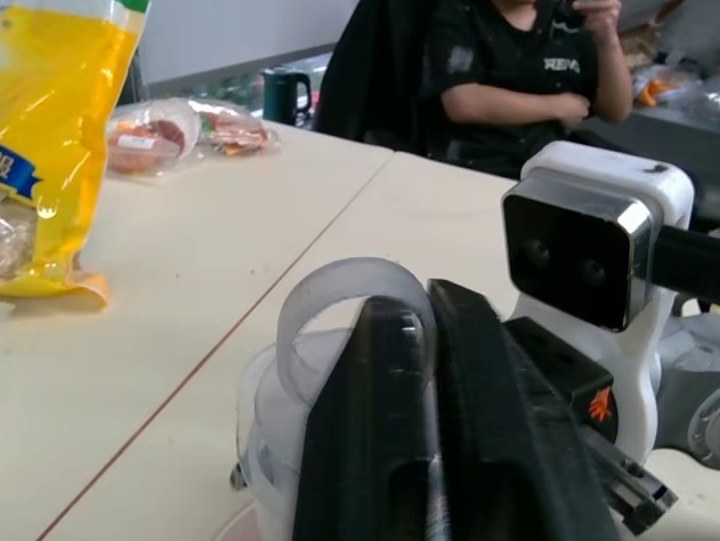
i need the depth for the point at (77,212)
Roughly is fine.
407 millimeters
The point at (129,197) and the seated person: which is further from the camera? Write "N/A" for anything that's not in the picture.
The seated person
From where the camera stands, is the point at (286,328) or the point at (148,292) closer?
The point at (286,328)
